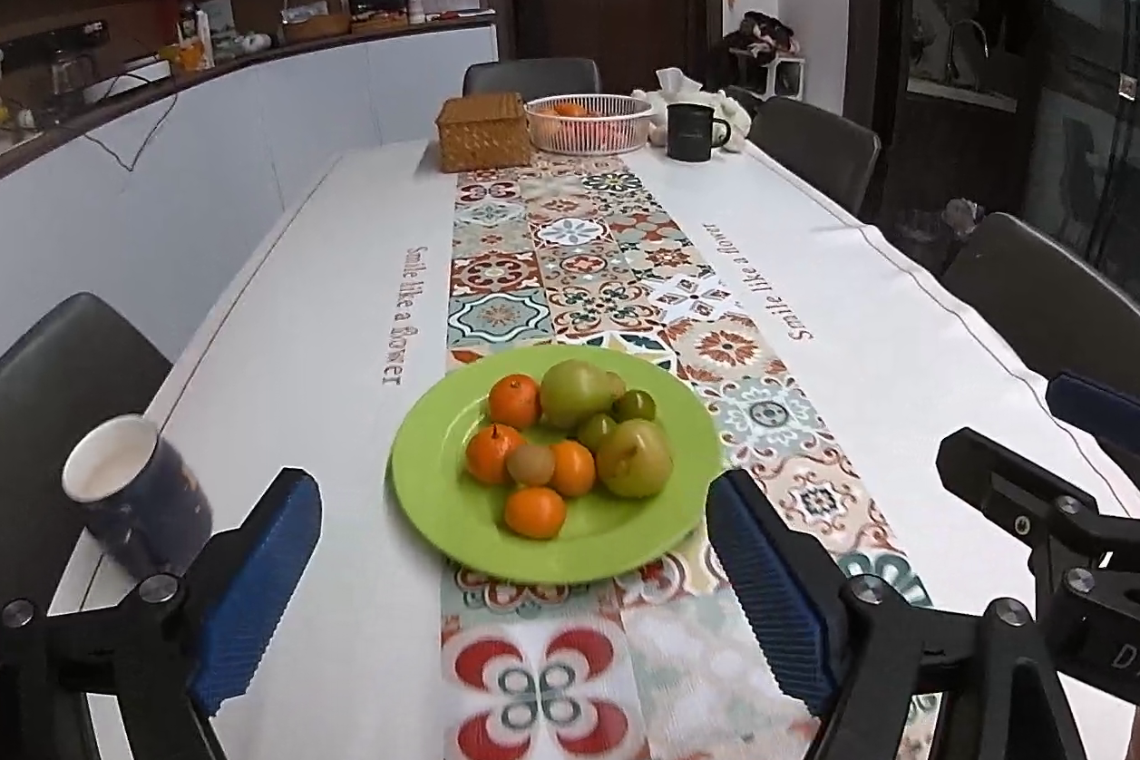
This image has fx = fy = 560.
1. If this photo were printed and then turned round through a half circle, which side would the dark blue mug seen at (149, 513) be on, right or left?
Right.
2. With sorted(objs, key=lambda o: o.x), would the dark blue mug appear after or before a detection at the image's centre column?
Before.
